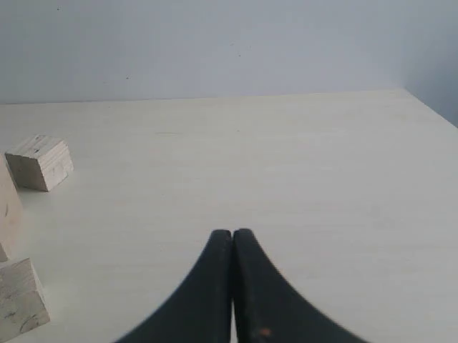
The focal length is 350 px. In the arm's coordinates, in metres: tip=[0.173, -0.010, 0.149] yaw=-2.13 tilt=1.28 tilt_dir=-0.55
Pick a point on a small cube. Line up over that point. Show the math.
Small cube: at (40, 163)
Going straight down, the gripper lands: below the image
Error right in the image ≈ -0.218 m
Error up in the image ≈ 0.254 m
Image right, in the arm's axes = (cos(yaw), sin(yaw)) = (cos(-2.13), sin(-2.13)) = (-0.531, -0.848)
Image up, in the arm's axes = (-sin(yaw), cos(yaw)) = (0.848, -0.531)
Move = error right · image right + error up · image up = -0.218 · (-0.531, -0.848) + 0.254 · (0.848, -0.531) = (0.331, 0.050) m
New position = tip + move = (0.173, -0.010) + (0.331, 0.050) = (0.504, 0.040) m
Length of the move = √(0.331² + 0.050²) = 0.335 m
Lined up before the move (within 0.02 m)? 0.335 ≥ 0.02, so no
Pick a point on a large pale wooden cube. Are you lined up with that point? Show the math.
Large pale wooden cube: at (10, 203)
Going straight down, the gripper lands: below the image
Error right in the image ≈ -0.229 m
Error up in the image ≈ 0.198 m
Image right, in the arm's axes = (cos(yaw), sin(yaw)) = (cos(-2.13), sin(-2.13)) = (-0.531, -0.848)
Image up, in the arm's axes = (-sin(yaw), cos(yaw)) = (0.848, -0.531)
Move = error right · image right + error up · image up = -0.229 · (-0.531, -0.848) + 0.198 · (0.848, -0.531) = (0.290, 0.089) m
New position = tip + move = (0.173, -0.010) + (0.290, 0.089) = (0.463, 0.079) m
Length of the move = √(0.290² + 0.089²) = 0.303 m
Lined up (within 0.02 m)? 0.303 ≥ 0.02, so no
